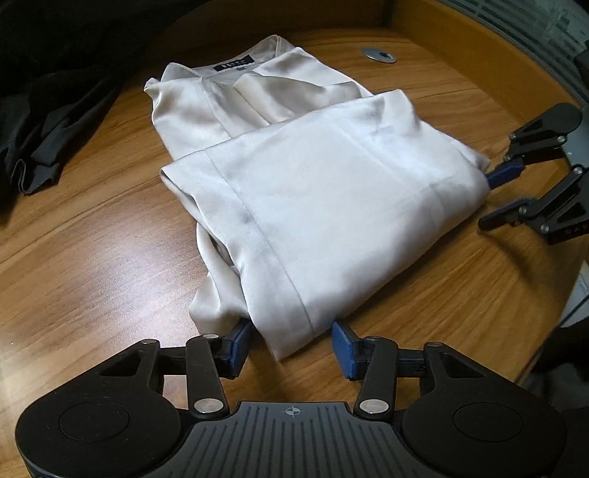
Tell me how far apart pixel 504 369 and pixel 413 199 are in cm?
15.2

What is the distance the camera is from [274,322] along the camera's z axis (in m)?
0.14

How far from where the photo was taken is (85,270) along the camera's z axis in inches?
6.93

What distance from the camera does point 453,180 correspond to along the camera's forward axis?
0.617ft

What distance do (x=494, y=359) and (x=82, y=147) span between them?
1.473ft

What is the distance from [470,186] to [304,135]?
0.447 feet

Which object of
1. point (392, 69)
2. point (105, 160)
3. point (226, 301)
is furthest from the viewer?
point (392, 69)

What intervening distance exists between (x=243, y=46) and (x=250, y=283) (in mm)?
403

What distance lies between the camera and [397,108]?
0.708 feet

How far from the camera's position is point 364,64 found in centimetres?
36.3

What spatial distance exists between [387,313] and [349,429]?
14.0 centimetres

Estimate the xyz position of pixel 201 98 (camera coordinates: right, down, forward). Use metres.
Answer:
(-0.090, -0.137, 0.240)

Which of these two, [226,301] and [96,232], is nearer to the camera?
[226,301]

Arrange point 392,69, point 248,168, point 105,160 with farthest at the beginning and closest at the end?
1. point 392,69
2. point 105,160
3. point 248,168

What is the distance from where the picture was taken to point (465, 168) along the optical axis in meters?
0.20

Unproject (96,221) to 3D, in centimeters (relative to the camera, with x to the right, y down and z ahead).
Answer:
(-16.8, -1.7, 19.8)

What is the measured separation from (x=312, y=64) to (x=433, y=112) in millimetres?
168

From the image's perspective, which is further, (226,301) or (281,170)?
(281,170)

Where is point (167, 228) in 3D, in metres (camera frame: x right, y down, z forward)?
(-0.095, -0.009, 0.199)

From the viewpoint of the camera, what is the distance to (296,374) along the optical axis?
15.6 centimetres

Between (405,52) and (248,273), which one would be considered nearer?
(248,273)

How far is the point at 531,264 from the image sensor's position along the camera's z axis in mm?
206

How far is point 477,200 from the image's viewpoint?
19.9 cm
